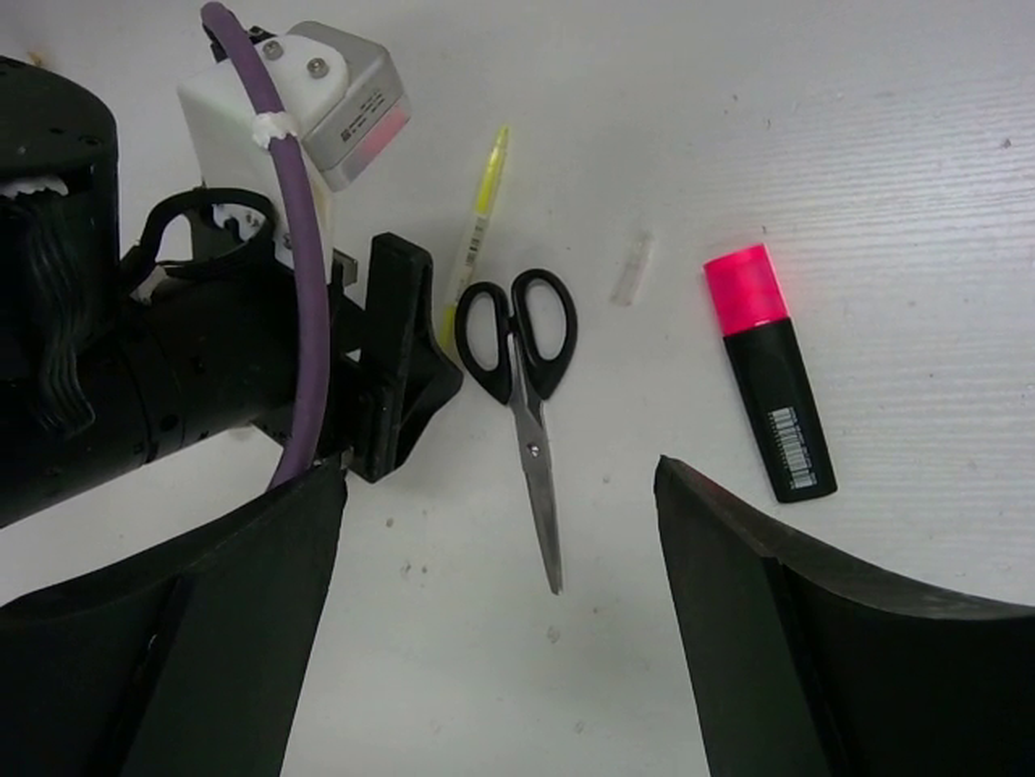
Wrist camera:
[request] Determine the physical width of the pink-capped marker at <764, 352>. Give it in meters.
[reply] 0.026 meters
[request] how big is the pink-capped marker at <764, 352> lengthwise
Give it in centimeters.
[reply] 10.3 centimeters
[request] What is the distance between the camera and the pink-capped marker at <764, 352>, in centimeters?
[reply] 25.7 centimeters
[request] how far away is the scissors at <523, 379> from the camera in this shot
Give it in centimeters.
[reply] 31.3 centimeters
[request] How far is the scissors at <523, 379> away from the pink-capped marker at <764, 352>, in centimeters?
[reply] 11.3 centimeters
